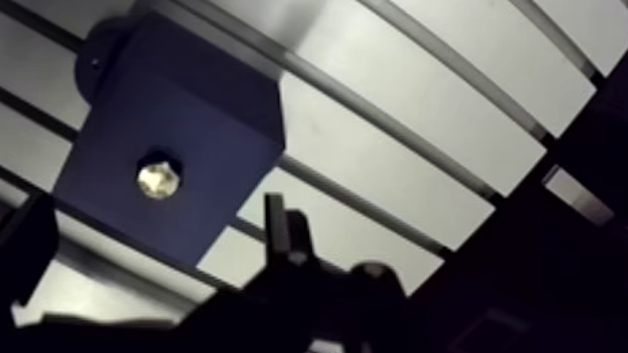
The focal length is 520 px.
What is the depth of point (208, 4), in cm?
25.2
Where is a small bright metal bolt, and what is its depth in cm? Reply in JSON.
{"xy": [158, 177], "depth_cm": 20.7}
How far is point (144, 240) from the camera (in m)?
0.228
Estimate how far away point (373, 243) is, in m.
0.317
